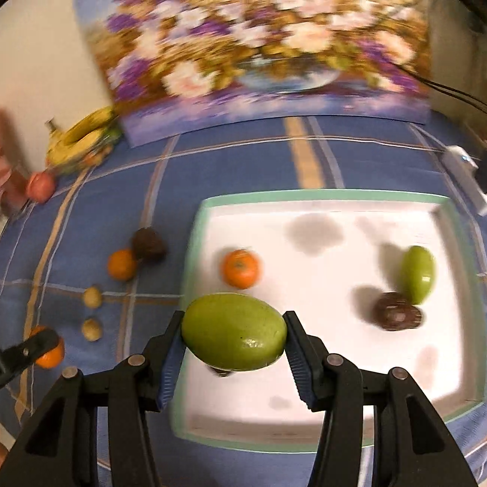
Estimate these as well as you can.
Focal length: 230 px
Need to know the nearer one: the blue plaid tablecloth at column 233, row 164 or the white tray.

the white tray

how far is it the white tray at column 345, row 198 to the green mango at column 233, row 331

191 mm

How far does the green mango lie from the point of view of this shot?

93 mm

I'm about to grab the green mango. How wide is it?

48 mm

